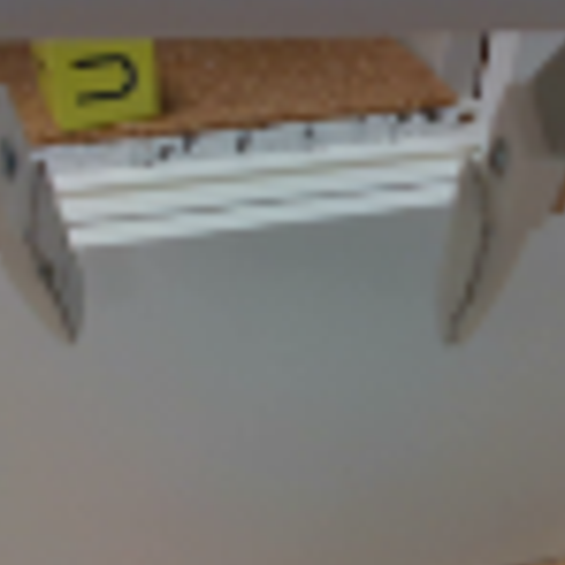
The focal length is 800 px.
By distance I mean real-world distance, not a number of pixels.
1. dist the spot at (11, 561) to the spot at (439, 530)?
7 inches
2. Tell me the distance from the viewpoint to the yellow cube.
29 inches
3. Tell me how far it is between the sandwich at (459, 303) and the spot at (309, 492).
This photo doesn't show any sandwich.
